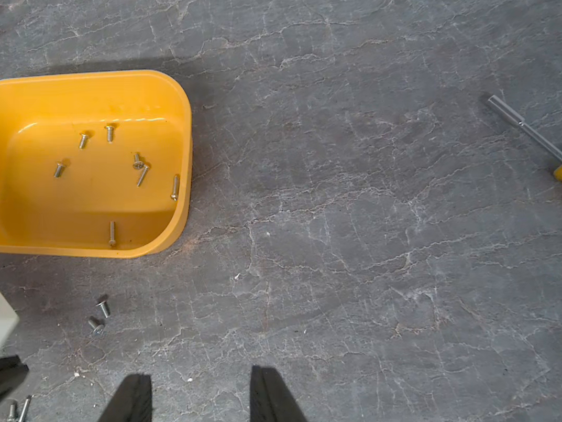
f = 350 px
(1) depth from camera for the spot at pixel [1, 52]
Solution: I'd estimate 38.2 centimeters.
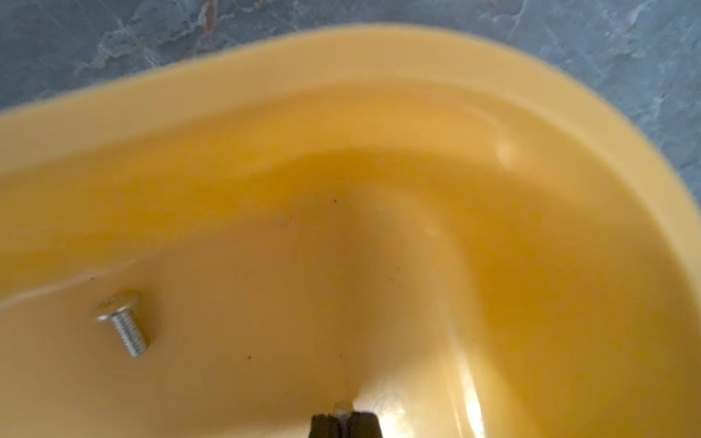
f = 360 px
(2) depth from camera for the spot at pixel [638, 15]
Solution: I'd estimate 11.9 centimeters.
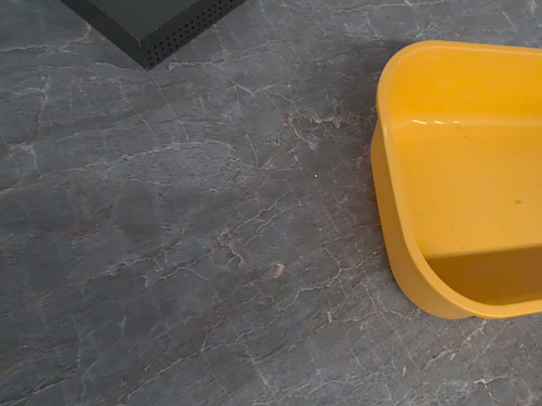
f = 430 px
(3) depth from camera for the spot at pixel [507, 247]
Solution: I'd estimate 26.9 centimeters.
